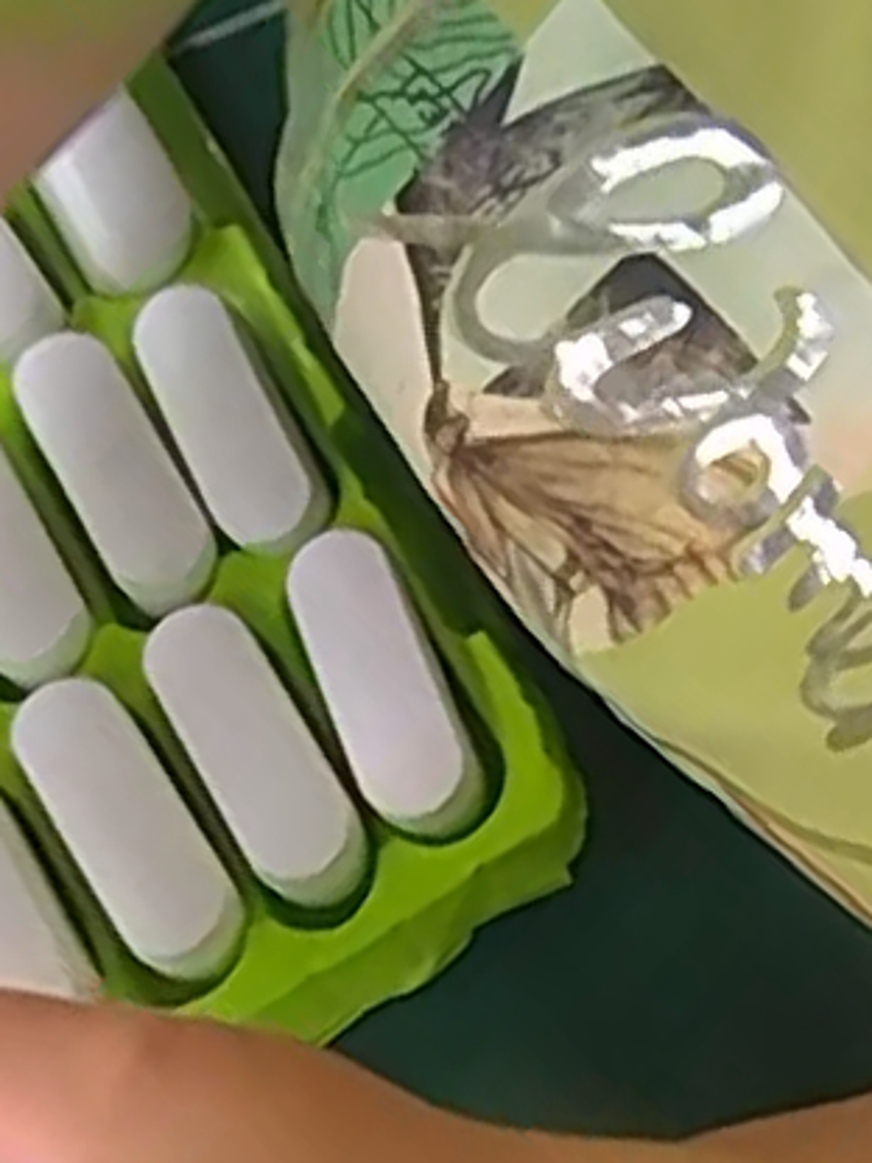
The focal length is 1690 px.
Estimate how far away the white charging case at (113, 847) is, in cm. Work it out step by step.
Endpoints: (40, 688), (216, 977)
True size ≈ 7.0 cm
Apparent size = √((216 - 40)² + (977 - 688)²) = 338 px
Distance = focal length · true size / apparent size = 1690 · 7.0 / 338 = 35.0 cm
